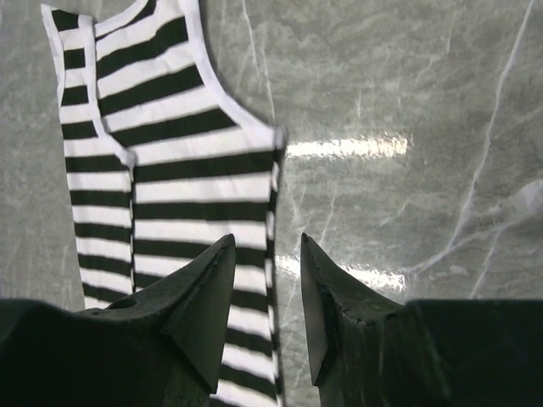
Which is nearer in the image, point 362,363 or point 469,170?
point 362,363

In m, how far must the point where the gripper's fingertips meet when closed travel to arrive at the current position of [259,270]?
0.129

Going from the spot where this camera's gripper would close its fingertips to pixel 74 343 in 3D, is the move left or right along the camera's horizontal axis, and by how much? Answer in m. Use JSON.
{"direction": "left", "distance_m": 0.020}

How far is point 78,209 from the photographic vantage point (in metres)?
0.409

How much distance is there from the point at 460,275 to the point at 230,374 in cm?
22.0

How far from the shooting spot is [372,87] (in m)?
0.207

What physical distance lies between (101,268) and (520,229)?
413 millimetres

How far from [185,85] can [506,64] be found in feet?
0.759

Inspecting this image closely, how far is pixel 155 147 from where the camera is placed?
0.318 m

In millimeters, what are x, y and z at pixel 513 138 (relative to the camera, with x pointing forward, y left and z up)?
(173, -124, 33)

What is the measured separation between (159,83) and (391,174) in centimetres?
22.2

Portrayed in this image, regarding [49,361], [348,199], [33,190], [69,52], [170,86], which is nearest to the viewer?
[49,361]

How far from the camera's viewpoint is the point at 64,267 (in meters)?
0.447

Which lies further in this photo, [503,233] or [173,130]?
[173,130]

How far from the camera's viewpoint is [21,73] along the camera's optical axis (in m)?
0.444

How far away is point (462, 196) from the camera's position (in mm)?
189

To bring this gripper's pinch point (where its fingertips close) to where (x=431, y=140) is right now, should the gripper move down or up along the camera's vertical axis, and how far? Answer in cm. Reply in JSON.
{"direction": "up", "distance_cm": 5.5}

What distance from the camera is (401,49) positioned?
0.196m

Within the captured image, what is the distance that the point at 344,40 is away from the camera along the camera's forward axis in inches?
8.39

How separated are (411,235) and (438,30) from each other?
4.68 inches

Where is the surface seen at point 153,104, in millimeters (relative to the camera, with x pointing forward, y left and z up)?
(312, 118, 91)

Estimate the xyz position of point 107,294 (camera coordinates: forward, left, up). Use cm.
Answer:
(39.9, 20.6, -11.2)

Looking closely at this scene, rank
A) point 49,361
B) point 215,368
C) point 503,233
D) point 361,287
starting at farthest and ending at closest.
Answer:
point 503,233
point 215,368
point 361,287
point 49,361

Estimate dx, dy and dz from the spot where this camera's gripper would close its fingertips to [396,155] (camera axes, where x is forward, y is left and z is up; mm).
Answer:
(56, -78, 47)

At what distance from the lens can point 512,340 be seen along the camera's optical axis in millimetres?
31

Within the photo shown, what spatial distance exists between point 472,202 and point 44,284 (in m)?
0.559

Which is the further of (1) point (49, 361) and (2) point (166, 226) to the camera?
(2) point (166, 226)
